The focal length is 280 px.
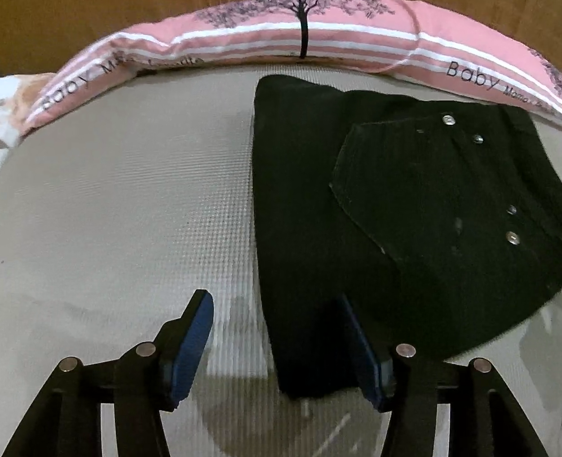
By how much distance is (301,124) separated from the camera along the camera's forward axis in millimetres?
187

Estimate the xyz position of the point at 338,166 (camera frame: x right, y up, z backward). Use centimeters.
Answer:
(3.7, 4.1, -17.5)

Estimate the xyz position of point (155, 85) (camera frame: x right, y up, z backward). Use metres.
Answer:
(-0.159, 0.182, -0.292)

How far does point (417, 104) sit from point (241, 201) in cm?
17.1

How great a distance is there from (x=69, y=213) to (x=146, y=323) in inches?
5.17

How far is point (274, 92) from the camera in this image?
0.201 m

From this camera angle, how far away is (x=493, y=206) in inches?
6.10

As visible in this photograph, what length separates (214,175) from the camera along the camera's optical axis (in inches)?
8.20

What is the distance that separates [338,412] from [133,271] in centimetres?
15.4

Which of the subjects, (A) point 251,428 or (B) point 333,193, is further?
(B) point 333,193

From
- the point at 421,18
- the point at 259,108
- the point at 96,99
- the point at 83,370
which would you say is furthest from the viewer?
the point at 96,99

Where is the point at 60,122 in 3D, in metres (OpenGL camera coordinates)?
(-0.302, 0.144, -0.269)

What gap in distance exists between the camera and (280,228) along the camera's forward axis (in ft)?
0.503

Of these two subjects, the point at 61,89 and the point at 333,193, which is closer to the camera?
the point at 333,193

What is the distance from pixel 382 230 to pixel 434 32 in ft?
0.960

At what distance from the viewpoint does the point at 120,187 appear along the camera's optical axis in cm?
20.4

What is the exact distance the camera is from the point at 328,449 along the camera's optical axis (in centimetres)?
11.2

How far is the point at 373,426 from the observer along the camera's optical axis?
0.118 meters

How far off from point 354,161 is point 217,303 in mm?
125

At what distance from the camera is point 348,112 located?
194 mm

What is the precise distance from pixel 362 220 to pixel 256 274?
71 millimetres

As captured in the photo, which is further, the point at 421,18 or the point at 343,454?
the point at 421,18

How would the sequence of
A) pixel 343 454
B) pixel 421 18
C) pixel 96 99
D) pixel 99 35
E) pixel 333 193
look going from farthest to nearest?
pixel 99 35
pixel 96 99
pixel 421 18
pixel 333 193
pixel 343 454
